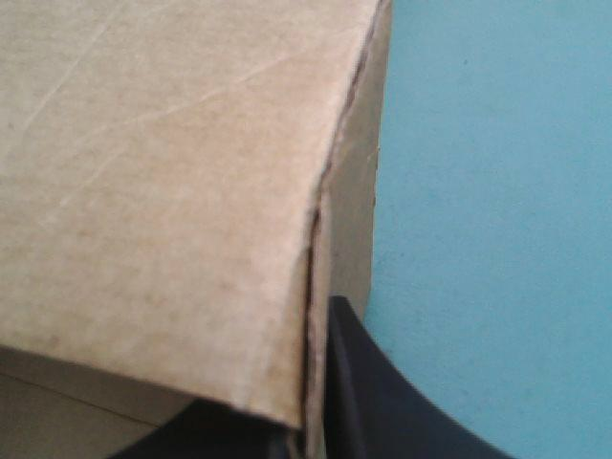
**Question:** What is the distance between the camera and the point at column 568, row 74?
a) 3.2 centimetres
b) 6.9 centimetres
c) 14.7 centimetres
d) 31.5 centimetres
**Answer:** d) 31.5 centimetres

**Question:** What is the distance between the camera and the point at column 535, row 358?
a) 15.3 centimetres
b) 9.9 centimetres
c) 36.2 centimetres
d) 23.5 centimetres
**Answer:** d) 23.5 centimetres

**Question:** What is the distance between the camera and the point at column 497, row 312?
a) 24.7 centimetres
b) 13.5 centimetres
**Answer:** a) 24.7 centimetres

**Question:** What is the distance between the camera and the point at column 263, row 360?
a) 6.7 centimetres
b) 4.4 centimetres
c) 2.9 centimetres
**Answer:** a) 6.7 centimetres

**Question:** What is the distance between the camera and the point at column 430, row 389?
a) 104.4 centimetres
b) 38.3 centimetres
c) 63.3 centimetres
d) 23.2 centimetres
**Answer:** d) 23.2 centimetres

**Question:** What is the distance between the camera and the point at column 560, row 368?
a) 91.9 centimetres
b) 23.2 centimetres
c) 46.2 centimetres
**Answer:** b) 23.2 centimetres

